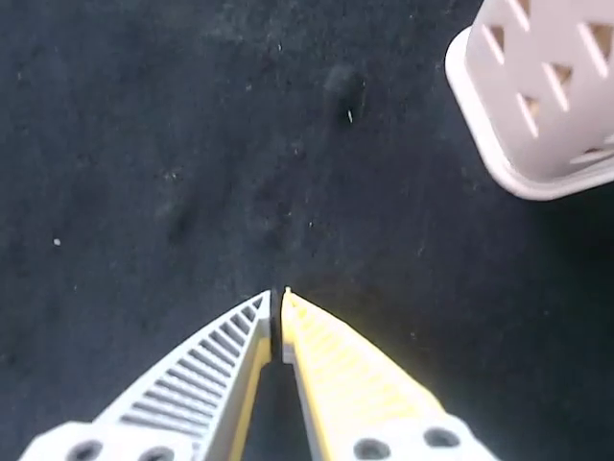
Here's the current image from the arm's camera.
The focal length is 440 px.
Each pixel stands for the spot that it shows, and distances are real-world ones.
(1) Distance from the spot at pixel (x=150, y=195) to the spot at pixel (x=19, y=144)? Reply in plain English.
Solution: My estimate is 5.6 centimetres.
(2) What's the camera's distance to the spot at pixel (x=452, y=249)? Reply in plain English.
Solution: That's 16.2 centimetres.
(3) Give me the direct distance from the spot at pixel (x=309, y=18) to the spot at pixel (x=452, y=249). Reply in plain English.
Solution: Estimated: 11.0 centimetres.
